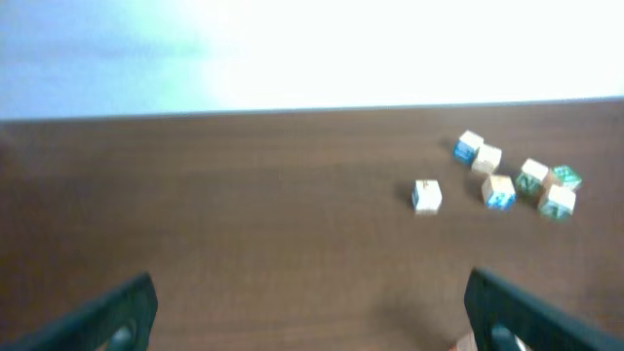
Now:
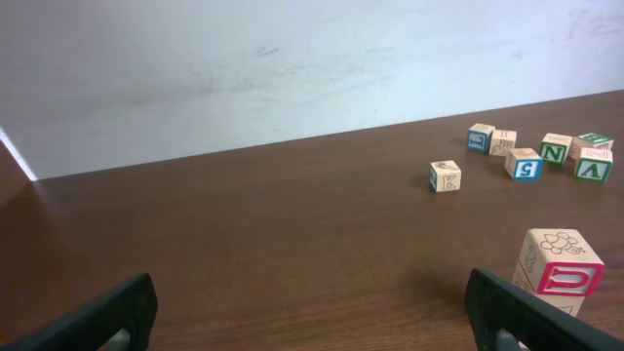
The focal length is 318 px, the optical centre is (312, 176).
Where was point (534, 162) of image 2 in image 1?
[507, 195]
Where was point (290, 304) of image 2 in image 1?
[274, 322]
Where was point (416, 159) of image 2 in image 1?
[402, 161]
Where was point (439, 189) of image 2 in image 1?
[418, 209]
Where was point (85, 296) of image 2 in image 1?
[82, 291]
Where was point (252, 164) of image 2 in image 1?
[238, 139]
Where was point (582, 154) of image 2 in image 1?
[550, 194]
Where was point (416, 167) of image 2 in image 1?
[401, 172]
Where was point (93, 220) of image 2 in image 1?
[74, 193]
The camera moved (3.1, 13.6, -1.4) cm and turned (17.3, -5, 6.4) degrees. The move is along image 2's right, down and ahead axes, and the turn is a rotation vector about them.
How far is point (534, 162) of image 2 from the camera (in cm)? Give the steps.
Same point in image 1: (507, 195)
Lens distortion: small
With the camera's turn undone = (507, 195) rotated by (-17.3, 5, -6.4) degrees = (567, 273)
Disparity in y = 273 − 162 = 111 px
Pixels from centre = 273 − 176 = 97 px
Depth = (focal length × move down − pixels from centre × move ahead) / disparity = (318 × 13.6 − 97 × (-1.4)) / 111 = (4324.8 − (-135.8)) / 111 = 4460.6 / 111 = 40.2 cm
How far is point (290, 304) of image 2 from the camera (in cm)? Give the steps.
Same point in image 1: (274, 322)
Lens distortion: small
With the camera's turn undone = (274, 322) rotated by (-17.3, 5, -6.4) degrees = (323, 463)
Disparity in y = 463 − 304 = 159 px
Pixels from centre = 463 − 176 = 287 px
Depth = (focal length × move down − pixels from centre × move ahead) / disparity = (318 × 13.6 − 287 × (-1.4)) / 159 = (4324.8 − (-401.8)) / 159 = 4726.6 / 159 = 29.7 cm
